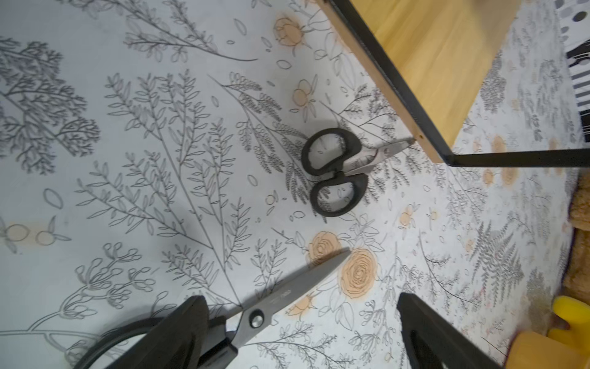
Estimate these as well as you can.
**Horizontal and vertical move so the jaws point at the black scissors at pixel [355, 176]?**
Just 4.3 cm to the right and 2.3 cm up.

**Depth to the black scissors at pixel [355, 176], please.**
It's roughly 15.7 cm from the lens.

